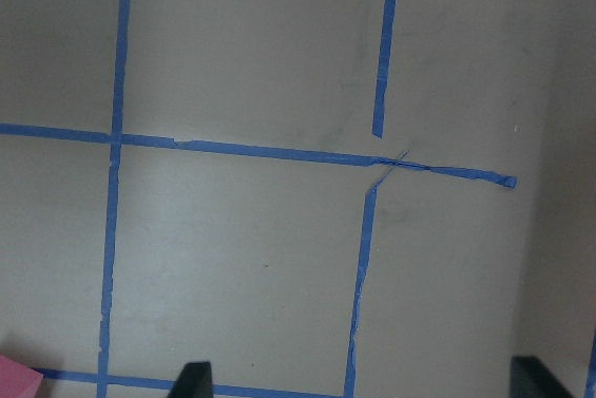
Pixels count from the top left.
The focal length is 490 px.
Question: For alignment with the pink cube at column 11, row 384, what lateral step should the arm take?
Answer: Left by 11.9 in.

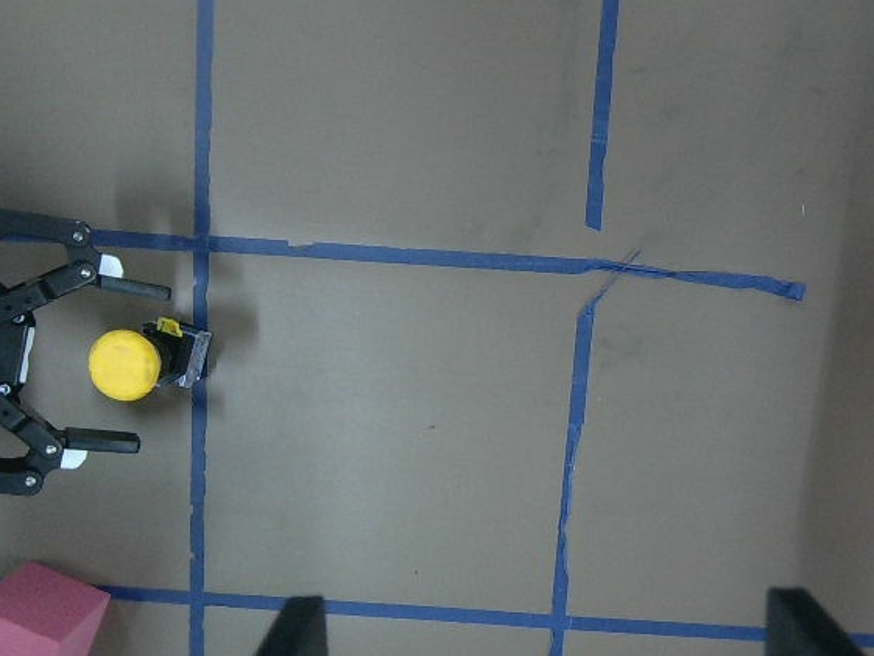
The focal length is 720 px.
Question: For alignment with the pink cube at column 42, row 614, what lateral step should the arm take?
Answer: Left by 11.3 in.

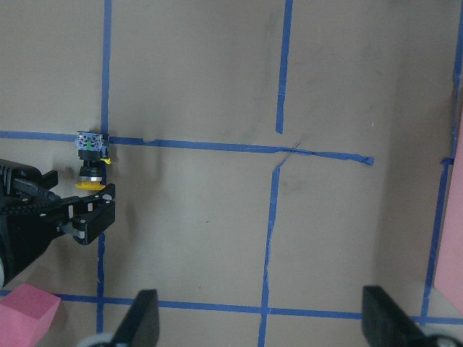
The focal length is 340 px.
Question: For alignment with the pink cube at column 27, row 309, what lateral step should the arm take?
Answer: Left by 11.4 in.

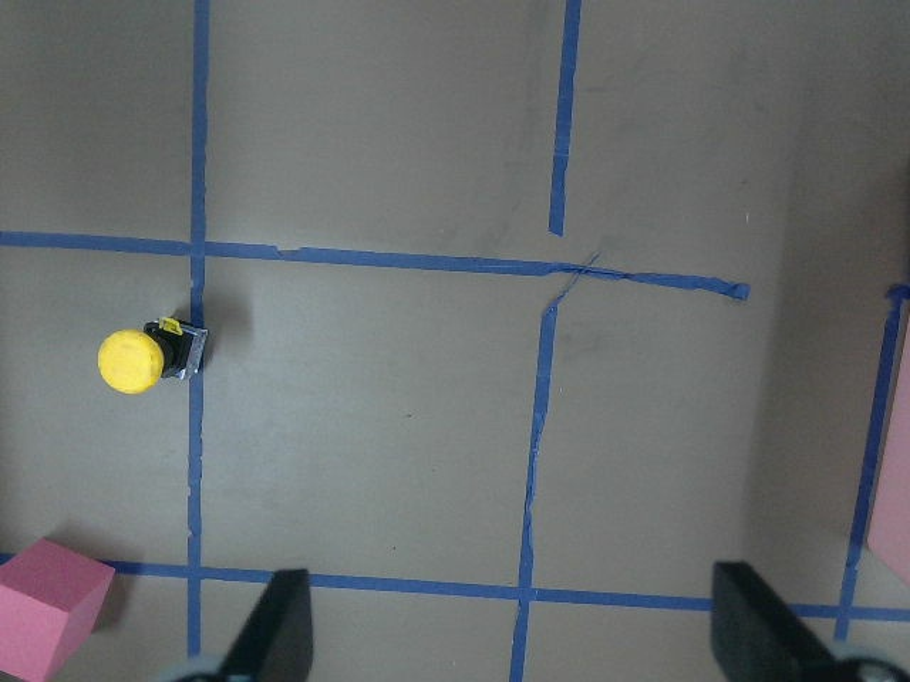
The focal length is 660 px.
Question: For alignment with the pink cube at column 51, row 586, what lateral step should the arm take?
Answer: Left by 11.3 in.

